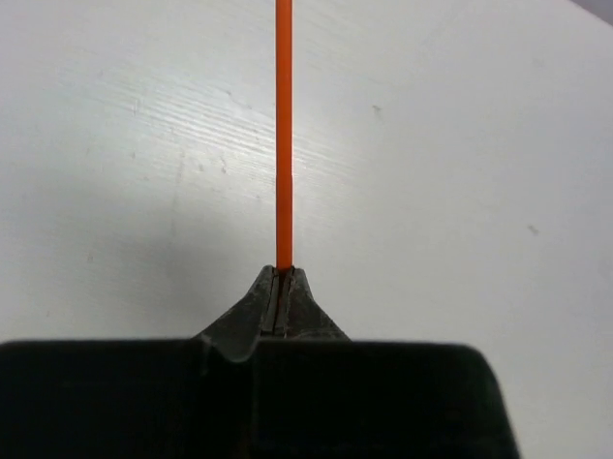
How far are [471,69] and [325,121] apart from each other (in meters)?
0.14

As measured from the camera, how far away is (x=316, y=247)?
31.3 centimetres

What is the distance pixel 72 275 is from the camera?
271 mm

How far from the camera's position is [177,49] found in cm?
26.6

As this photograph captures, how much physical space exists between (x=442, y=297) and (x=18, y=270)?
13.43 inches

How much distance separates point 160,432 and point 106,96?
284 mm

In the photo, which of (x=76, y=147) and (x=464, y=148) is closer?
(x=76, y=147)

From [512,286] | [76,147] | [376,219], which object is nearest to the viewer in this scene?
[76,147]

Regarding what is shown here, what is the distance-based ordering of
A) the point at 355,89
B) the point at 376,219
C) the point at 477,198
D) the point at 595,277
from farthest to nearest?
the point at 595,277, the point at 477,198, the point at 376,219, the point at 355,89

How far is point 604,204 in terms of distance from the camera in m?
0.38

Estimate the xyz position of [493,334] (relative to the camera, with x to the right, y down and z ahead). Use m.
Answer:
(0.182, 0.102, 0.371)

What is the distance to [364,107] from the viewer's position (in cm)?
30.5

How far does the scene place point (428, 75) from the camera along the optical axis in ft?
1.03

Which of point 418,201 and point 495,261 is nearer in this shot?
point 418,201

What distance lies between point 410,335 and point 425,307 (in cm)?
2.9

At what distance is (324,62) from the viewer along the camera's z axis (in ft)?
0.96

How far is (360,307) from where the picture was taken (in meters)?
0.33

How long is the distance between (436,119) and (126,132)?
0.24 metres

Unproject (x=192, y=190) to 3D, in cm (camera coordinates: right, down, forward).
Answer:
(-8.5, -2.9, 28.2)

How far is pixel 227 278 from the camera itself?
0.979 ft

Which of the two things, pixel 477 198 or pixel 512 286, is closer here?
pixel 477 198

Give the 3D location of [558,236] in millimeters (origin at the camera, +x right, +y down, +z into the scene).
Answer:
(246, 7, 373)

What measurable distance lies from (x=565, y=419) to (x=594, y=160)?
10.86 inches
